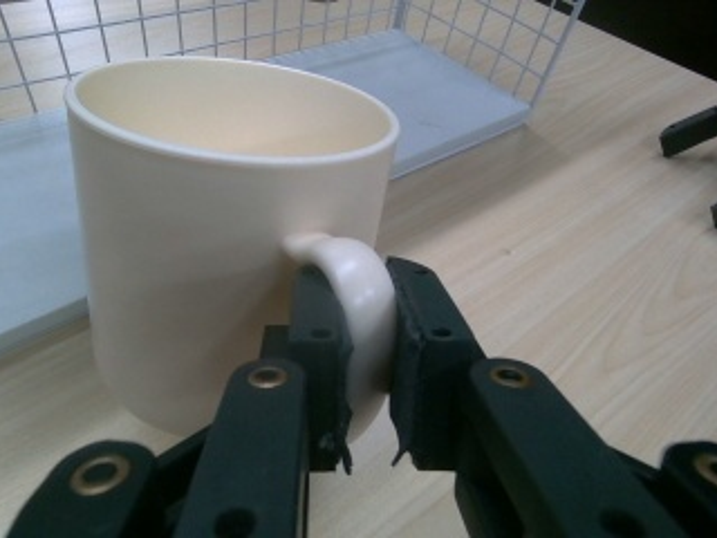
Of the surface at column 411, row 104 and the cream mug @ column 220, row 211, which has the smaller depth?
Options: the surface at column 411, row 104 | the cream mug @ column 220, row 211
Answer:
the cream mug @ column 220, row 211
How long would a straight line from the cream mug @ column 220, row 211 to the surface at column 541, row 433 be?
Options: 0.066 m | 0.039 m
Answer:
0.066 m
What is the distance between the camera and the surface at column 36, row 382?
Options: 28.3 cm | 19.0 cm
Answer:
19.0 cm
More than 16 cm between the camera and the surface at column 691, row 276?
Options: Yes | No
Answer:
Yes
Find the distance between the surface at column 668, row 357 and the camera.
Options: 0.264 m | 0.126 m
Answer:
0.264 m
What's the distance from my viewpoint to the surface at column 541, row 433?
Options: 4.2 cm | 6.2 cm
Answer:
6.2 cm
